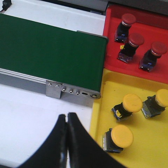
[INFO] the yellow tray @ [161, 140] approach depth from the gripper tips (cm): 20.4
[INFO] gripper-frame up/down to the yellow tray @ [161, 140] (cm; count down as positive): +17.9
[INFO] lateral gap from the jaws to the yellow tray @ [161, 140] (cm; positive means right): +19.9
